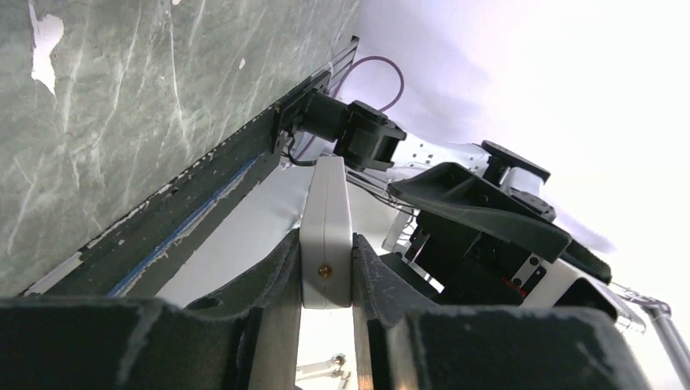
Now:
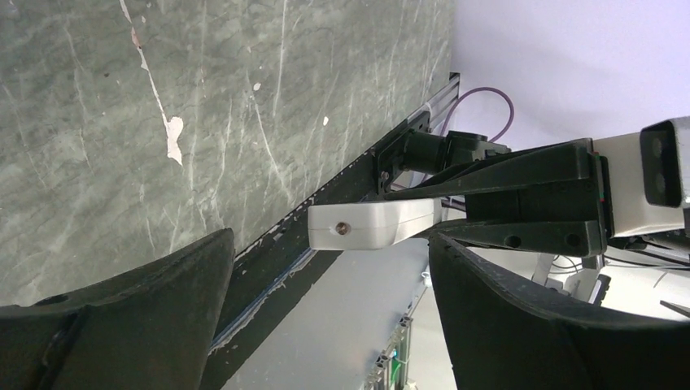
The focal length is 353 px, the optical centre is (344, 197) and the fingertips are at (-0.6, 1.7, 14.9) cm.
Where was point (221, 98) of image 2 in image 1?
[128, 5]
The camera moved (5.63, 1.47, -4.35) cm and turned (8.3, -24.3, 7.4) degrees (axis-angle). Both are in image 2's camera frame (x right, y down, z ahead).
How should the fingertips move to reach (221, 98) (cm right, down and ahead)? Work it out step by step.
In image 1: (128, 5)
Lens distortion: small
With the camera's turn undone = (128, 5) rotated by (-8.3, 24.3, -7.4) degrees = (291, 104)
Disparity in x = 291 - 221 = 70 px
Pixels from centre = 291 - 344 = -53 px
Depth = (focal length × move right - pixels from centre × move ahead) / disparity = (353 × 5.63 - (-53) × (-4.35)) / 70 = (1987.39 - 230.55) / 70 = 1756.84 / 70 = 25.1 cm
Right of the camera = (x - centre x) × depth / focal length = (221 - 344) × 25.1 / 353 = -8.7 cm
Down from the camera = (y - centre y) × depth / focal length = (98 - 197) × 25.1 / 353 = -7.0 cm
Offset = (right, down, depth) - fingertips = (-8.7, -7.0, 25.1) - (-0.6, 1.7, 14.9) = (-8.1, -8.7, 10.2) cm
Between the fingers? no
